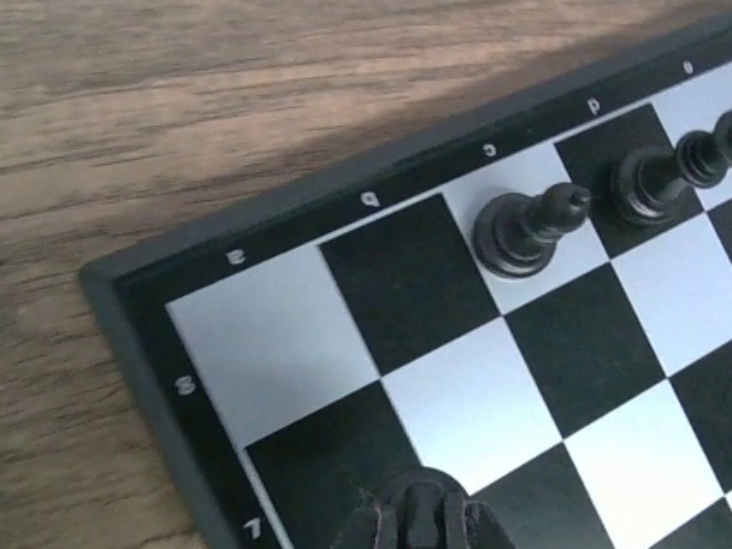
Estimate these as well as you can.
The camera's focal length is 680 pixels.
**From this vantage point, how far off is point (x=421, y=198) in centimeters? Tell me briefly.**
15.3 centimetres or so.

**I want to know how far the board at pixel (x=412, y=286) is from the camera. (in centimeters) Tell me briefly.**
Depth: 14.9 centimetres.

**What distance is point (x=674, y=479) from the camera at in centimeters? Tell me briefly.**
The depth is 15.2 centimetres.

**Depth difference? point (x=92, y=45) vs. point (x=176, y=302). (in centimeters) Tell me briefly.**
Point (x=92, y=45) is farther by 2.3 centimetres.

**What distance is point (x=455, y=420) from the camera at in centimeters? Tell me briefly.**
I'd estimate 14.6 centimetres.

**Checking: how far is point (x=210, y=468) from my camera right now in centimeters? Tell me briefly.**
About 13.5 centimetres.

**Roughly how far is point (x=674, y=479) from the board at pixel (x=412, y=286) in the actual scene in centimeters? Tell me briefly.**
It comes to 7.8 centimetres.

